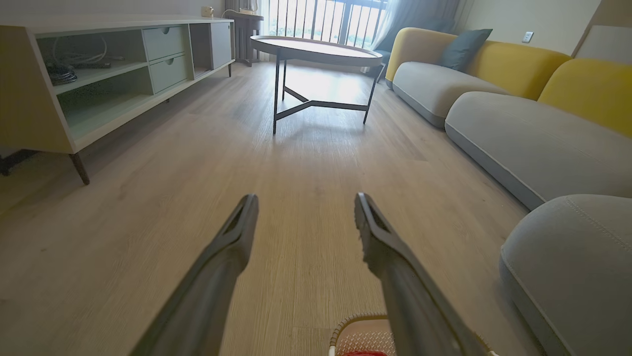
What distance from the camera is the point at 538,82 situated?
5.073ft

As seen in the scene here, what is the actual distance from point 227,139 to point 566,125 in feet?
5.241

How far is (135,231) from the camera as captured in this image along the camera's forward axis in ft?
2.419

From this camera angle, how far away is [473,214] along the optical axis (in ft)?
3.205

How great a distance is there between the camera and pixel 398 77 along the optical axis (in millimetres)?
2457

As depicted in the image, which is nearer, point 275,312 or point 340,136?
point 275,312

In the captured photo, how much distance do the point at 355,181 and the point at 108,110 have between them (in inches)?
43.99

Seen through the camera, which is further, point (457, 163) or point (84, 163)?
point (457, 163)

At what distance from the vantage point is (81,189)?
2.823 feet

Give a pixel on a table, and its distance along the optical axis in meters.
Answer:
[316, 50], 1.256 meters

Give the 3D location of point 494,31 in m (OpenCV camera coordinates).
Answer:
(1.810, -1.386, 2.326)

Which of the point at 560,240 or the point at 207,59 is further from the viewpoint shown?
the point at 207,59

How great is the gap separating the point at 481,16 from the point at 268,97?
2.488 metres

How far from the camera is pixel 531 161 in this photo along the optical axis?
0.995 metres

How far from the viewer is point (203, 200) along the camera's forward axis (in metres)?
0.882

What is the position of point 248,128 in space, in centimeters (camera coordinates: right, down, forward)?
(-38.8, -24.7, 143.9)

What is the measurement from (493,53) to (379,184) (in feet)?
5.790

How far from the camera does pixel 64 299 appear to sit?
54.3cm
